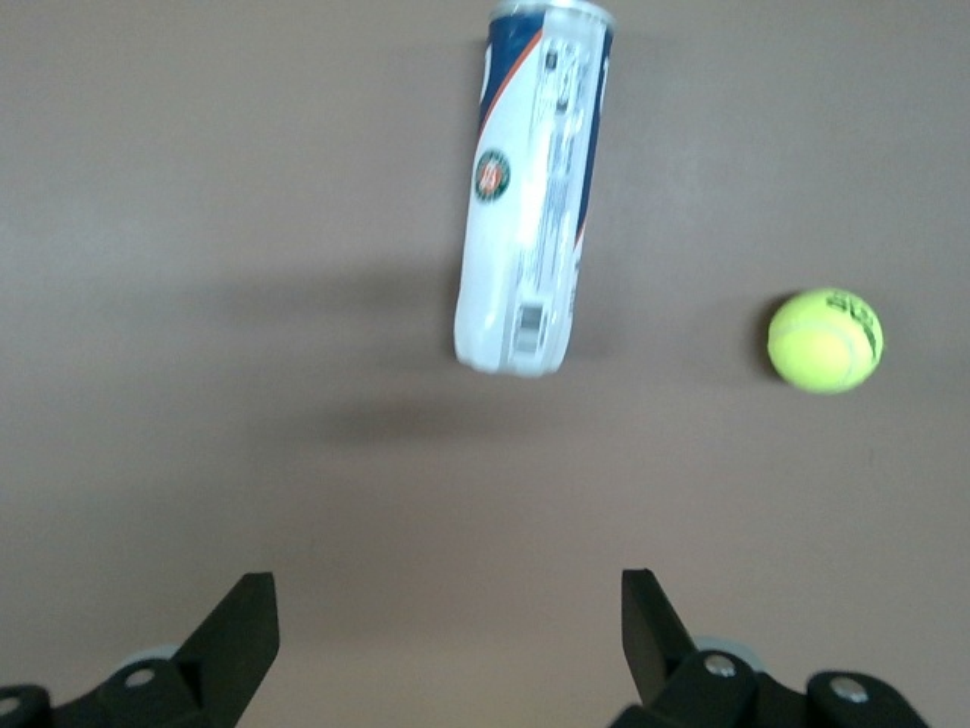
To center on the can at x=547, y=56, the arm must translate right.
Measured from the camera, the can is 32.3 centimeters away.
